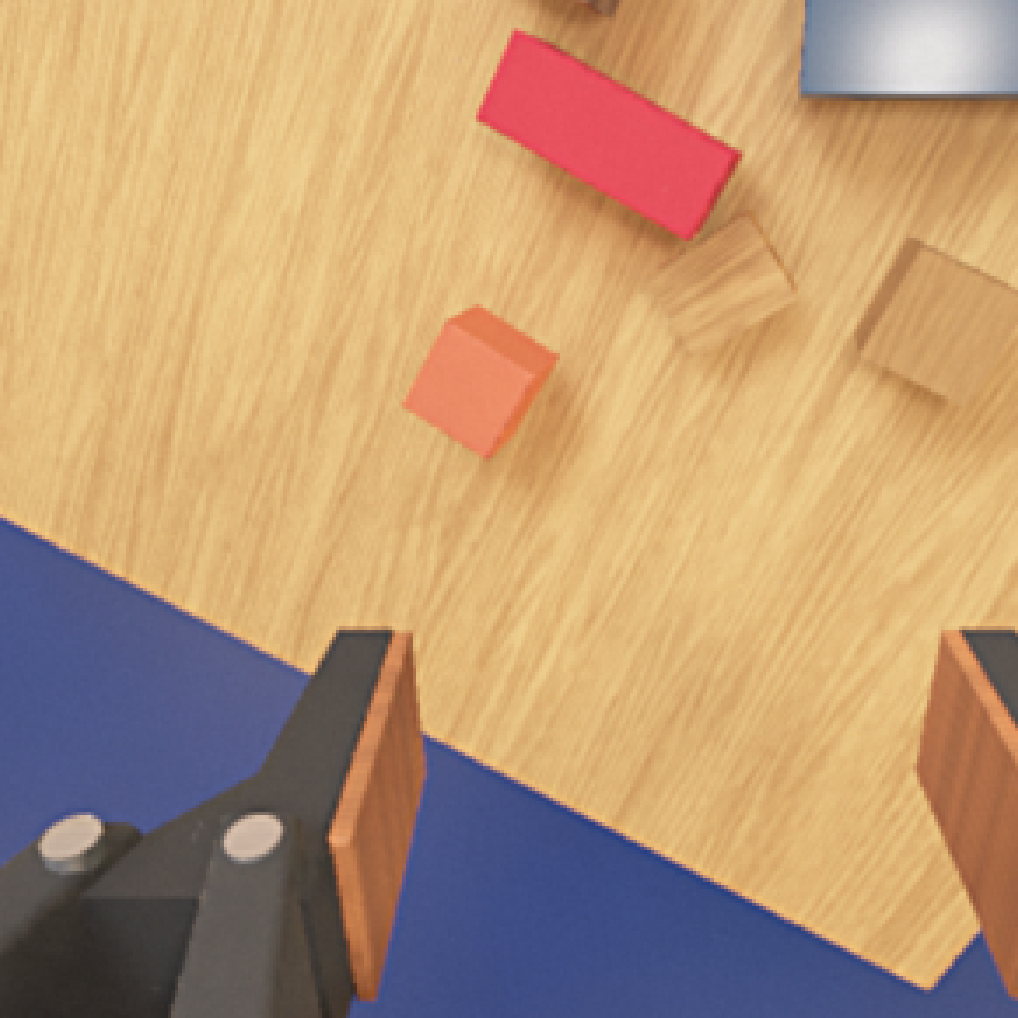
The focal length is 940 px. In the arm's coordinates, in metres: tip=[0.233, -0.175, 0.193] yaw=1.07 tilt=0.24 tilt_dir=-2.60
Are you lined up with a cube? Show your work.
Cube: pixel (481, 379)
Spot straight below the gripper: (762, 310)
Error right in the picture ≈ -0.115 m
Error up in the picture ≈ -0.030 m
Picture right, in the arm's axes = (cos(yaw), sin(yaw)) = (cos(1.07), sin(1.07)) = (0.480, 0.877)
Picture up, in the arm's axes = (-sin(yaw), cos(yaw)) = (-0.877, 0.480)
Move = error right × picture right + error up × picture up = -0.115 × (0.480, 0.877) + (-0.030) × (-0.877, 0.480) = (-0.029, -0.115) m
New position = tip + move = (0.233, -0.175) + (-0.029, -0.115) = (0.204, -0.290) m
Distance to move = √((-0.029)² + (-0.115)²) = 0.119 m
Lined up (within 0.02 m)? 0.119 ≥ 0.02, so no
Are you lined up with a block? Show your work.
Block: pixel (722, 285)
Spot straight below the gripper: (762, 310)
Error right in the picture ≈ -0.017 m
Error up in the picture ≈ 0.010 m
Picture right, in the arm's axes = (cos(yaw), sin(yaw)) = (cos(1.07), sin(1.07)) = (0.480, 0.877)
Picture up, in the arm's axes = (-sin(yaw), cos(yaw)) = (-0.877, 0.480)
Move = error right × picture right + error up × picture up = -0.017 × (0.480, 0.877) + 0.010 × (-0.877, 0.480) = (-0.017, -0.010) m
New position = tip + move = (0.233, -0.175) + (-0.017, -0.010) = (0.216, -0.185) m
Distance to move = √((-0.017)² + (-0.010)²) = 0.01972 m
Lined up (within 0.02 m)? 0.01972 < 0.02, so yes
